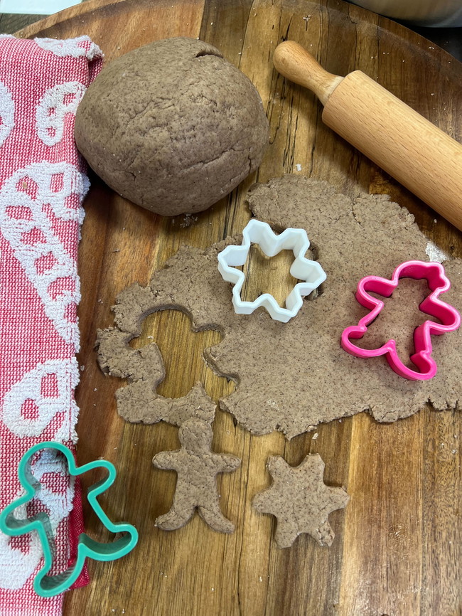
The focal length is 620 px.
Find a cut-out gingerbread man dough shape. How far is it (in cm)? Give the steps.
Pixel: (195, 477)
Opposite edges: (183, 526), (195, 419)
Span in pixels = sqrt((195 - 183)**2 + (526 - 419)**2) = 108 px
Physical span ~ 6.9 cm
Depth = focal length * physical span / span in pixels = 620 * 6.9 / 108 = 39.6 cm
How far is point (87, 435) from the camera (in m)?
0.41
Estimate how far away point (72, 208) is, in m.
0.42
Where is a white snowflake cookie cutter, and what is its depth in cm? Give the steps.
Pixel: (271, 250)
Opposite edges: (224, 248), (315, 288)
Span in pixels = sqrt((315 - 224)**2 + (288 - 248)**2) = 99 px
Physical span ~ 6.6 cm
Depth = focal length * physical span / span in pixels = 620 * 6.6 / 99 = 41.3 cm
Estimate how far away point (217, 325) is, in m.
0.42
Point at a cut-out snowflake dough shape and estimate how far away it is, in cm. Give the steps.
Pixel: (300, 500)
Opposite edges: (280, 456), (320, 545)
Span in pixels = sqrt((320 - 280)**2 + (545 - 456)**2) = 98 px
Physical span ~ 6.3 cm
Depth = focal length * physical span / span in pixels = 620 * 6.3 / 98 = 39.9 cm
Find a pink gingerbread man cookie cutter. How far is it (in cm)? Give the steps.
Pixel: (418, 332)
Opposite edges: (387, 360), (433, 262)
Span in pixels = sqrt((433 - 387)**2 + (360 - 262)**2) = 108 px
Physical span ~ 7.2 cm
Depth = focal length * physical span / span in pixels = 620 * 7.2 / 108 = 41.3 cm
